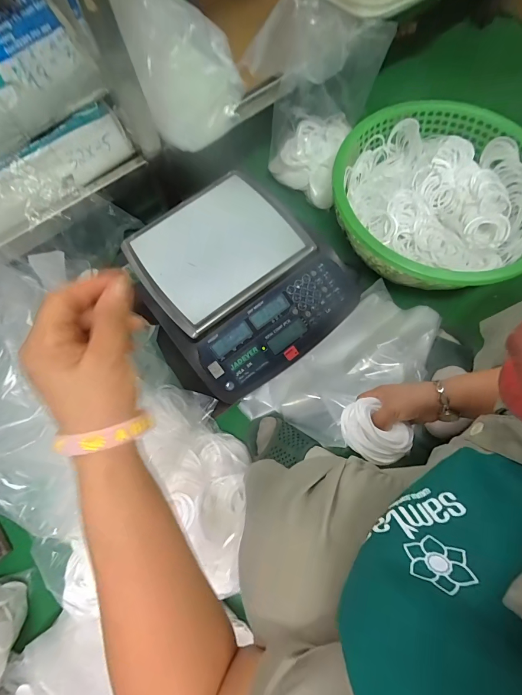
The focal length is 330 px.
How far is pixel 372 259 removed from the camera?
25.66 inches

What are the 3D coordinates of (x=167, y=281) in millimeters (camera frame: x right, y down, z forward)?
(-174, -123, 618)

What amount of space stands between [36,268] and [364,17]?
862 millimetres

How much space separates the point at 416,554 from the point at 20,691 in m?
0.63

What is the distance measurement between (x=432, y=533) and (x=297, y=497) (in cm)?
10.5

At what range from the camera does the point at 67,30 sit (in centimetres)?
51.8

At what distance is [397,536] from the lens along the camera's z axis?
0.19 metres

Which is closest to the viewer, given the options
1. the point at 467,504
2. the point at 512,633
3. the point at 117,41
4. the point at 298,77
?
the point at 512,633

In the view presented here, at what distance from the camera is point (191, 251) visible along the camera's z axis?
59.9cm

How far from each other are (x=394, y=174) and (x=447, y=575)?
0.79 meters

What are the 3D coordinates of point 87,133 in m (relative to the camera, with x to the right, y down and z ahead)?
(-0.293, -0.363, 0.561)

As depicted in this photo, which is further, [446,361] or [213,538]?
[446,361]

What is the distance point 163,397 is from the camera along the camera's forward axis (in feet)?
1.76

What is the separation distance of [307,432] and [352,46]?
808 mm

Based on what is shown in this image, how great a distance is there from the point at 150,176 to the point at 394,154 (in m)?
0.55

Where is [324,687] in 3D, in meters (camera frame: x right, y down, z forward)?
(0.031, 0.164, 0.160)

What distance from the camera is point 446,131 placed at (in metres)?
0.74

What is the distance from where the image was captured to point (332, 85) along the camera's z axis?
0.74 m

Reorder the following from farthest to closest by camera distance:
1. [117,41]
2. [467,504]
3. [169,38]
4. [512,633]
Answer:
[169,38]
[117,41]
[467,504]
[512,633]

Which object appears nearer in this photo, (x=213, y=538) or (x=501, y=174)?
(x=213, y=538)

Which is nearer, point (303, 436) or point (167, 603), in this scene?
point (167, 603)

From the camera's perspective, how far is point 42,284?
23.99 inches

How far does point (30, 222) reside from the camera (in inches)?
22.38
